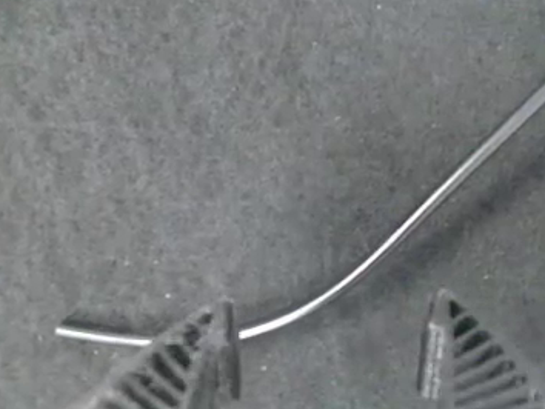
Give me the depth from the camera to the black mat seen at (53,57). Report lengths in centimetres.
16.1 centimeters.
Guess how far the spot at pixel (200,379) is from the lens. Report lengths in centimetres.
10.9 centimeters.
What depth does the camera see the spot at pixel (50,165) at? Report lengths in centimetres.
16.1 centimeters.
